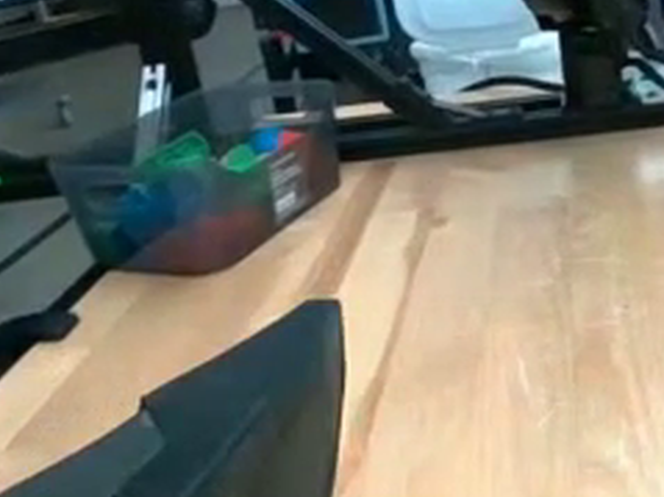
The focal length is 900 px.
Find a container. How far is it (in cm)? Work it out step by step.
Location: (187, 184)
Edge pixels: (86, 239), (332, 121)
Apparent span = sqrt((332 - 86)^2 + (239 - 121)^2) = 273 px
Physical span ≈ 20.0 cm
Depth = focal length * physical span / apparent span = 900 * 20.0 / 273 = 65.9 cm
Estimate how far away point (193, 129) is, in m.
0.731
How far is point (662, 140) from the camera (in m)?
0.728
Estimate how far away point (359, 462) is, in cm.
39.0
